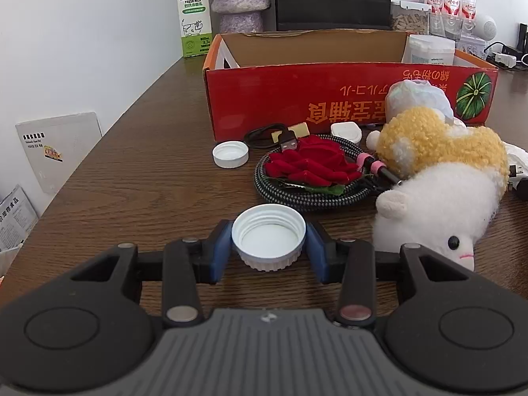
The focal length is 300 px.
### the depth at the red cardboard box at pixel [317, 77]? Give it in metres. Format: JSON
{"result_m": 0.246}

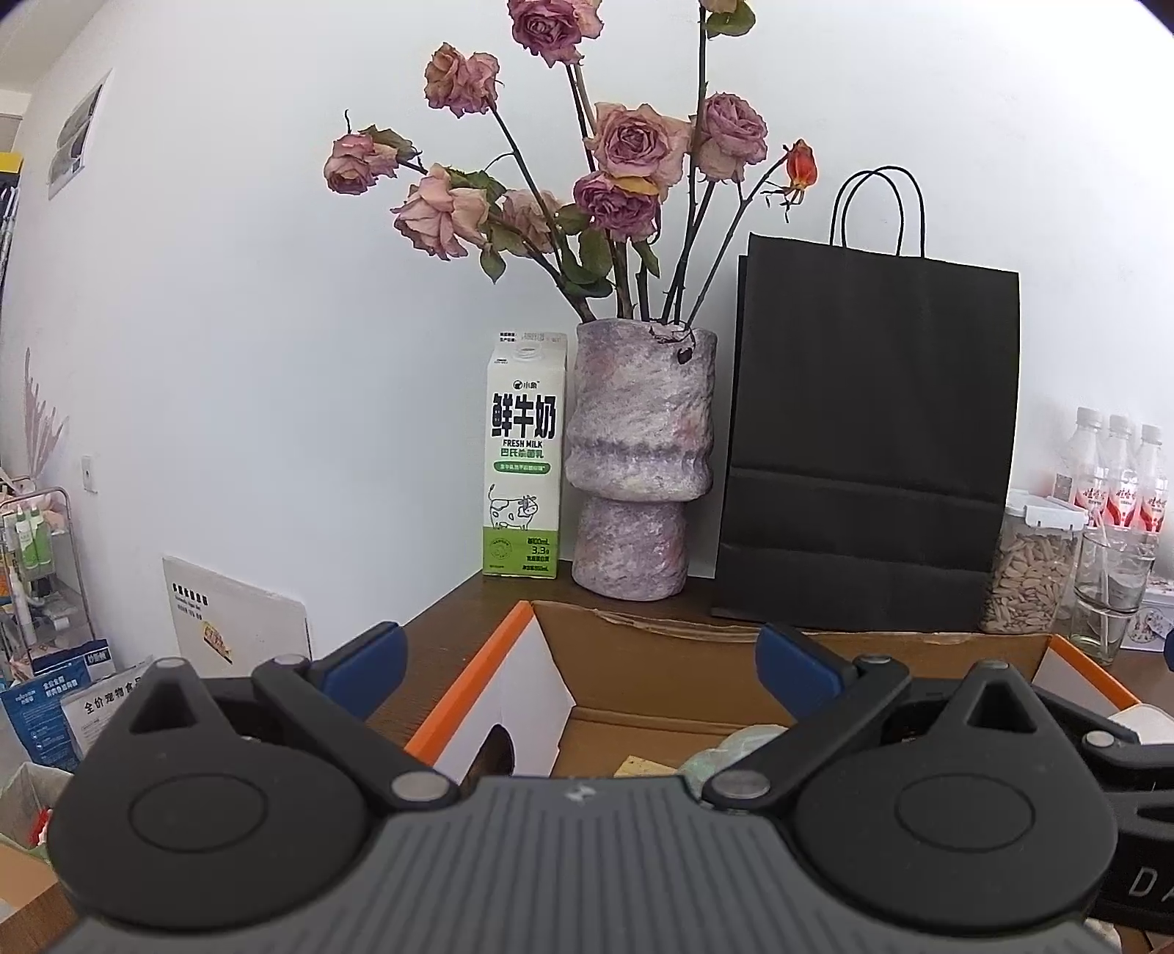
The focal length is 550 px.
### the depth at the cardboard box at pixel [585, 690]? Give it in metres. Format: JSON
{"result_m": 0.292}

